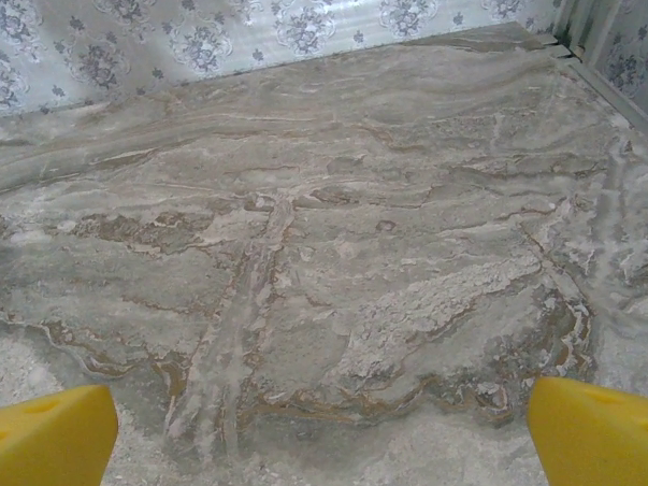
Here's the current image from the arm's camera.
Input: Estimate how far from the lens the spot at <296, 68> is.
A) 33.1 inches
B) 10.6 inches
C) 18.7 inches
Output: C
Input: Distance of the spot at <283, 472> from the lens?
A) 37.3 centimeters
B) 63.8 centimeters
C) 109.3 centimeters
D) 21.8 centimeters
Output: D
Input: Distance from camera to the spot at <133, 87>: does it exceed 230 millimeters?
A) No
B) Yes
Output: B
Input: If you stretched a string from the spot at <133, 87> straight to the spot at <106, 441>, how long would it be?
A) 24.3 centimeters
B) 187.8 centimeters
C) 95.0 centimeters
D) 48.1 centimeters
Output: D
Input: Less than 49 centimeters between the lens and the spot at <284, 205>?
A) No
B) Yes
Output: B
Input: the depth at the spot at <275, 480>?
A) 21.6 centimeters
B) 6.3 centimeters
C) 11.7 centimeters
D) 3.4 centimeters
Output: A
